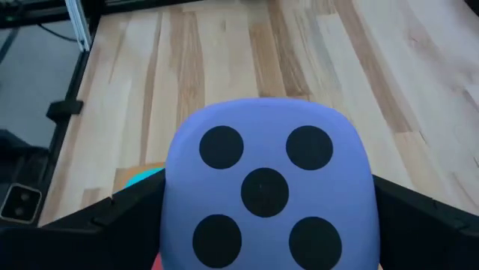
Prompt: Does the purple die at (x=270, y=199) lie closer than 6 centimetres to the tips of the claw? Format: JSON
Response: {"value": true}

